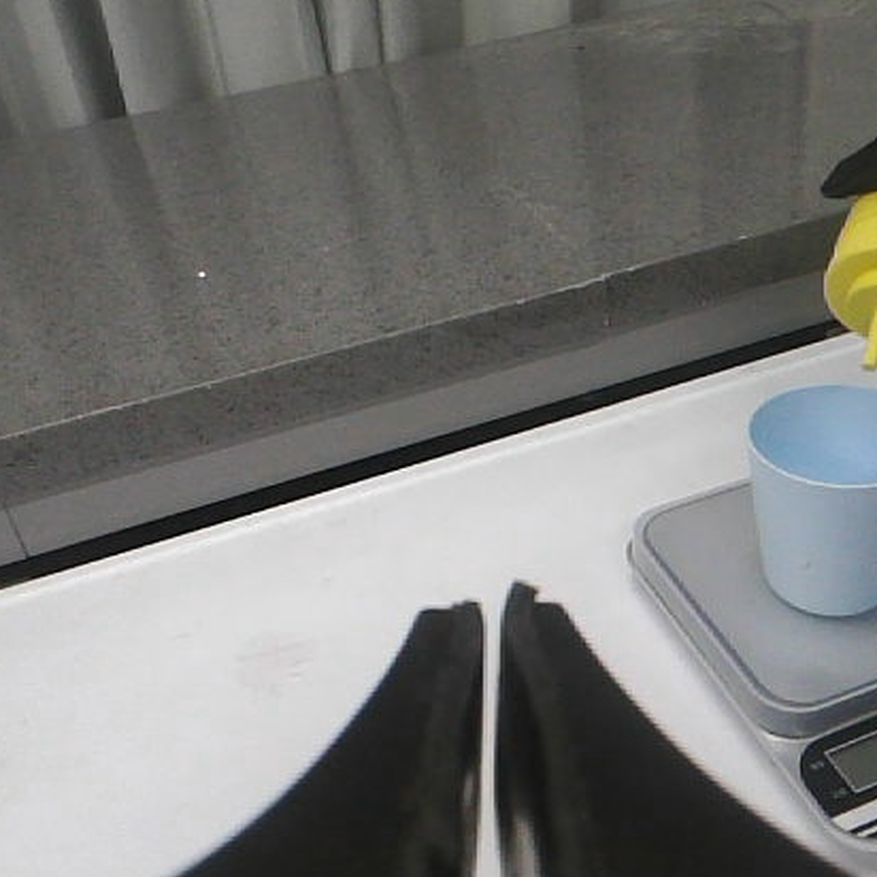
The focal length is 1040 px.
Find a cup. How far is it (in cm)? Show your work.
Pixel: (839, 456)
Edges: (844, 386), (844, 616)
Size in pixels = 616 - 386 = 230 px
Physical size ≈ 10.1 cm
Depth = focal length · physical size / size in pixels = 1040 · 10.1 / 230 = 45.7 cm
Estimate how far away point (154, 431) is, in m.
0.593
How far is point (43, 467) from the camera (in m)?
0.582
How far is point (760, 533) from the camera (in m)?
0.464
